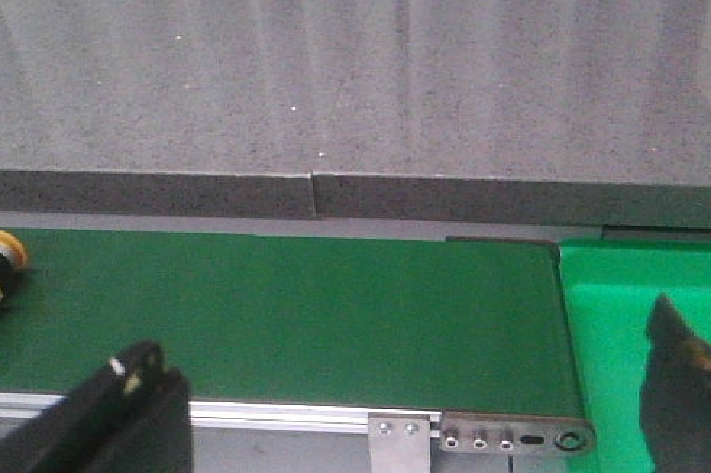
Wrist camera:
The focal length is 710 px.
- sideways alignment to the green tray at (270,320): left by 8.3 centimeters
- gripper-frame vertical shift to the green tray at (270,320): down by 15.8 centimeters
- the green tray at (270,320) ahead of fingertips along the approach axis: 28.6 centimeters
